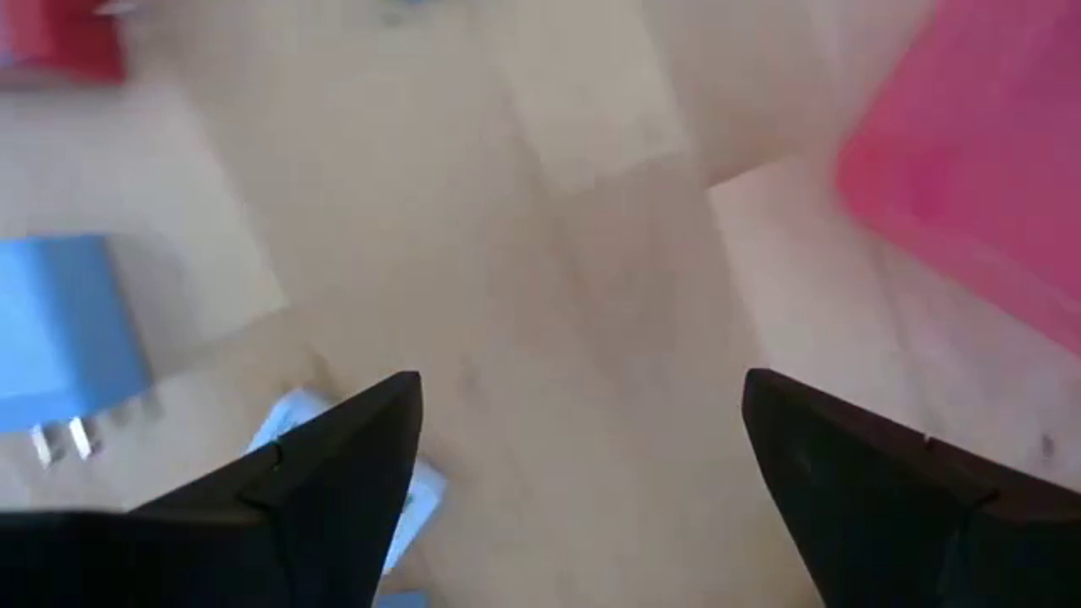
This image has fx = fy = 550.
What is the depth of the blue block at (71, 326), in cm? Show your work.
True size ≈ 5.5 cm
Opposite edges: (68, 237), (75, 418)
Size in pixels = √((75 − 68)² + (418 − 237)²) = 181 px
Distance = focal length × true size / size in pixels = 550 × 5.5 / 181 = 16.7 cm
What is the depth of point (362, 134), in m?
0.175
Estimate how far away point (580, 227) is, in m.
0.180
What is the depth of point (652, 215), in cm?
17.9
